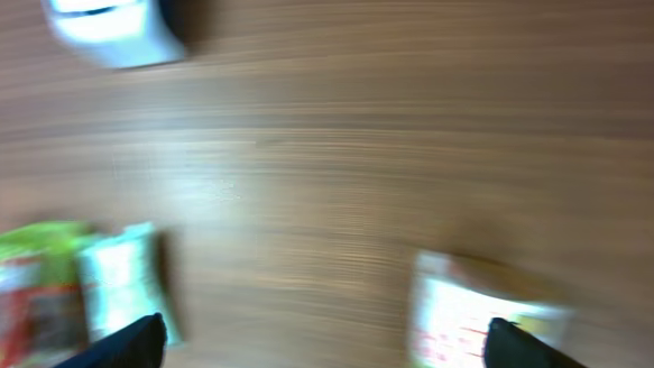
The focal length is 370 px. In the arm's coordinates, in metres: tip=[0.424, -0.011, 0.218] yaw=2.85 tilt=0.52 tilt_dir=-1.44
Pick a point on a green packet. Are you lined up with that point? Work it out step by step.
Green packet: at (123, 295)
Going straight down, the gripper lands at: (384, 251)
Offset right in the image ≈ -0.246 m
Offset up in the image ≈ -0.049 m
Image right, in the arm's axes = (cos(yaw), sin(yaw)) = (cos(2.85), sin(2.85)) = (-0.958, 0.287)
Image up, in the arm's axes = (-sin(yaw), cos(yaw)) = (-0.287, -0.958)
Move = offset right × image right + offset up × image up = -0.246 × (-0.958, 0.287) + (-0.049) × (-0.287, -0.958) = (0.250, -0.024) m
Goal = tip + move = (0.424, -0.011) + (0.250, -0.024) = (0.674, -0.035) m
Distance to move = √(0.250² + (-0.024)²) = 0.251 m
Lined up (within 0.02 m)? 0.251 ≥ 0.02, so no
